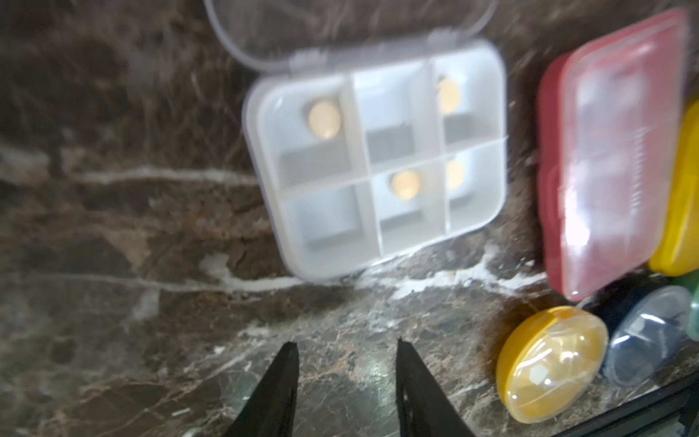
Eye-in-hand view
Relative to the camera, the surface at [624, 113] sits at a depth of 12 centimeters.
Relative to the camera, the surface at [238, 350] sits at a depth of 11 centimeters.
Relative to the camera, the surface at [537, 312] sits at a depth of 15 centimeters.
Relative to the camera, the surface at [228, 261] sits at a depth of 10 centimeters.
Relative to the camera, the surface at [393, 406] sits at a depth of 14 centimeters.
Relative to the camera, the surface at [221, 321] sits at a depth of 10 centimeters.
